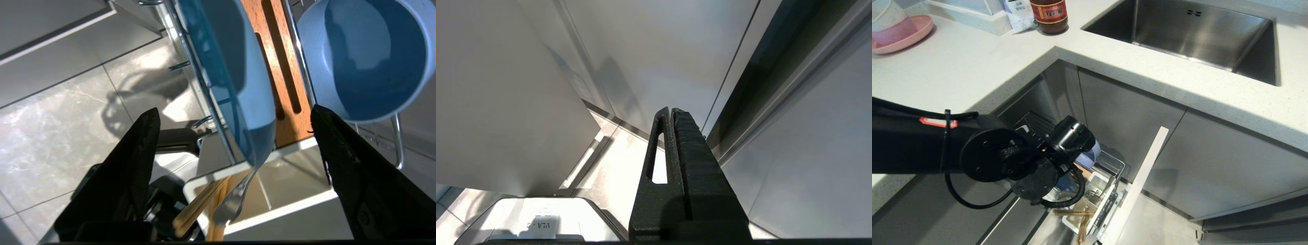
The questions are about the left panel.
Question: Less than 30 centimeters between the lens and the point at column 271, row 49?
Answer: Yes.

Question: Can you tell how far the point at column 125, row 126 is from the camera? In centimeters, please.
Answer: Around 83.2 centimeters.

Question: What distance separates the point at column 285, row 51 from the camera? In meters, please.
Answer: Around 0.201 meters.

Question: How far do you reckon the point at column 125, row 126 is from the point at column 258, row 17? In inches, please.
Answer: Around 29.6 inches.

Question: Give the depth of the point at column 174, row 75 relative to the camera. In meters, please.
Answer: Around 0.771 meters.

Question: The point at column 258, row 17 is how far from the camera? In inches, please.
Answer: Around 7.6 inches.

